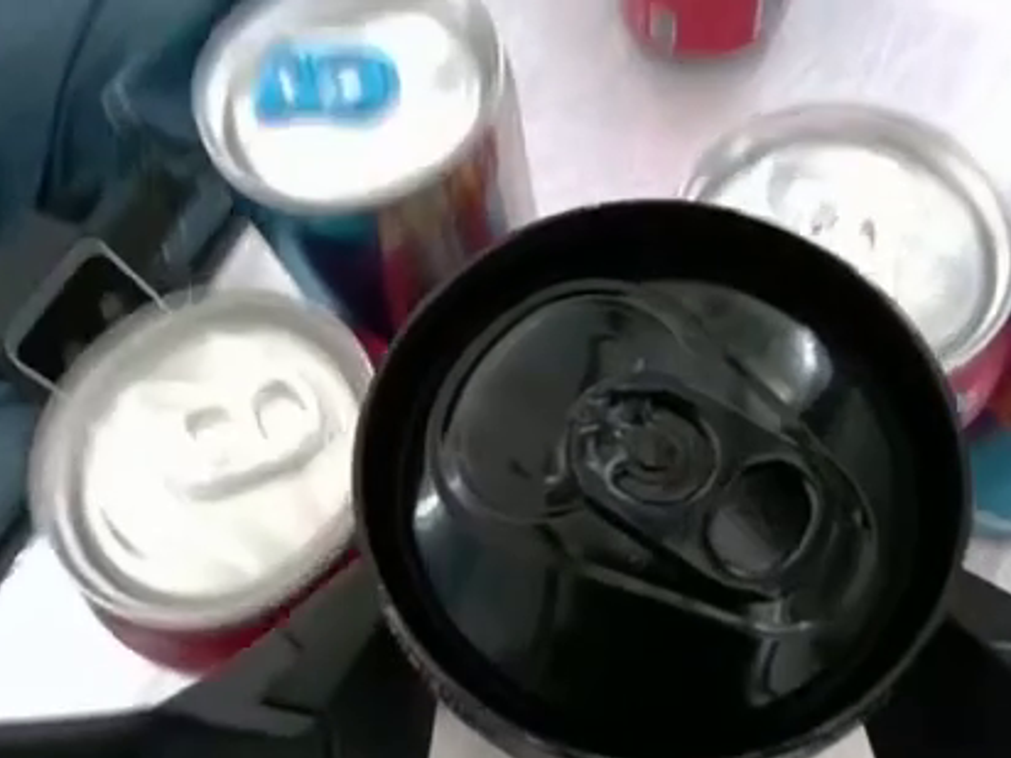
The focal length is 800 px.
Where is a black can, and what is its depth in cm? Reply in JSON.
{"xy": [423, 661], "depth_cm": 7.5}
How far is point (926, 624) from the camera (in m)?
0.07
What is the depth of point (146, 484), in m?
0.12
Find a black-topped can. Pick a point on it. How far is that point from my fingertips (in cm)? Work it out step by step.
Where the fingertips would meet: pixel (639, 574), depth: about 10.9 cm
Black-topped can: pixel (666, 479), depth: about 8.0 cm
Ahead = object depth - fingertip depth = 8.0 - 10.9 = -2.9 cm
Right of the fingertips: about 0.0 cm
Down from the fingertips: about -1.4 cm
Total distance = sqrt(ahead^2 + right^2 + down^2) = sqrt((-2.9)^2 + 0.0^2 + (-1.4)^2) = 3.2 cm
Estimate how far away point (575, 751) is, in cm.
7.3
